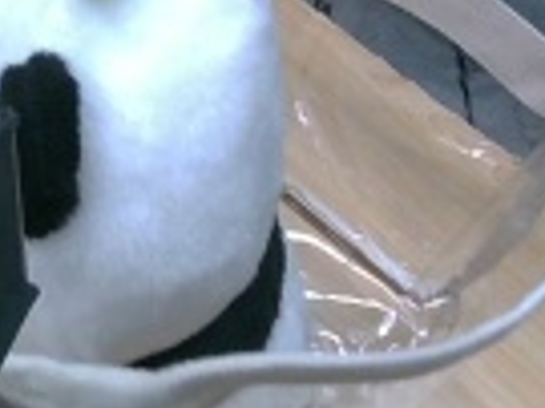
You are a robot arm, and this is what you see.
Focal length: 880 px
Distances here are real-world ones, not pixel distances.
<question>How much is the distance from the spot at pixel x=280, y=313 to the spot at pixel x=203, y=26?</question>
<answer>12.2cm.</answer>
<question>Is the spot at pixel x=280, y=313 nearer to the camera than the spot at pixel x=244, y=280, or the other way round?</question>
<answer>The spot at pixel x=244, y=280.</answer>
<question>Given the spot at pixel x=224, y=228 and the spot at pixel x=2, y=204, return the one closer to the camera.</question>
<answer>The spot at pixel x=2, y=204.</answer>
